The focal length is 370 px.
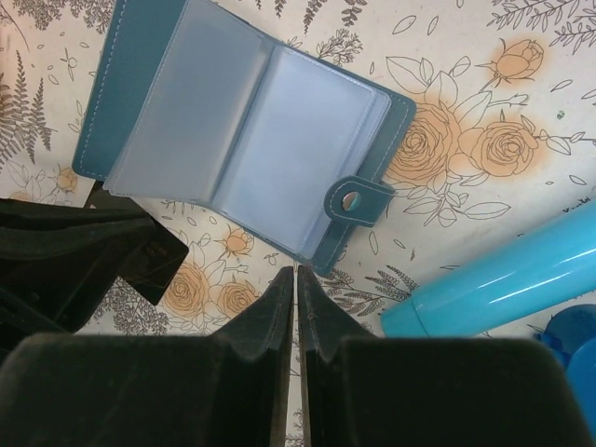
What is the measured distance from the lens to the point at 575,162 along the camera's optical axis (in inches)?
6.55

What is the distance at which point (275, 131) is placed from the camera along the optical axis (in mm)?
197

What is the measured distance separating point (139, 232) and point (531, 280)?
0.680 ft

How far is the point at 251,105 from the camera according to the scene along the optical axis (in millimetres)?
203

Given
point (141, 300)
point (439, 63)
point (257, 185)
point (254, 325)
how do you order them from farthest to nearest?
point (141, 300)
point (257, 185)
point (439, 63)
point (254, 325)

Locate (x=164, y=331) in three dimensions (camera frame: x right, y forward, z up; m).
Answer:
(-0.094, 0.255, -0.073)

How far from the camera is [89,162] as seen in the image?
180 mm

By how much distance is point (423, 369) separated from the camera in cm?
3.2

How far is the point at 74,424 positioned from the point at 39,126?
299mm

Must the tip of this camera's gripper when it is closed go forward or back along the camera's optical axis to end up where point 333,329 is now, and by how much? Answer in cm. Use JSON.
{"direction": "back", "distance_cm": 6.5}

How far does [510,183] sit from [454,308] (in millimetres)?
67

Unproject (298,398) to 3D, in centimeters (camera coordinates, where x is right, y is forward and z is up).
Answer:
(0.0, 23.1, -10.8)

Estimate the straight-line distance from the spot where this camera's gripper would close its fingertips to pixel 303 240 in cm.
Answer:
5.5

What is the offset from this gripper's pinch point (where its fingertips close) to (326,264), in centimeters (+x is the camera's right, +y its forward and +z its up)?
(1.7, 5.5, -0.1)

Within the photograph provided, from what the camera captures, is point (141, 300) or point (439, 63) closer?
point (439, 63)

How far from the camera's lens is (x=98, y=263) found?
0.20 m

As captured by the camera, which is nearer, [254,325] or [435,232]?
[254,325]

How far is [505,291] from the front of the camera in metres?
0.16

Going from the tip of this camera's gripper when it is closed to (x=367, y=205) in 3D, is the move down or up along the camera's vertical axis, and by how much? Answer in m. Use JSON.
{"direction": "up", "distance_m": 0.030}

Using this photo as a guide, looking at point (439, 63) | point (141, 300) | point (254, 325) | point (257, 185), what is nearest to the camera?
point (254, 325)

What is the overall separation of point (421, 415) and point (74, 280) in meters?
0.20

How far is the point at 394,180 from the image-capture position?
19.2 cm

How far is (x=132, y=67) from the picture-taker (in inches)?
6.36

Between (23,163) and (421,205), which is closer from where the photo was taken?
(421,205)

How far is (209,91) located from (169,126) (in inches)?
1.08

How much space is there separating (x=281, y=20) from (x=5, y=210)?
0.547 ft

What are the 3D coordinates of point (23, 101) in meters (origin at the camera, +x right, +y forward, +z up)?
(-0.198, 0.260, 0.091)
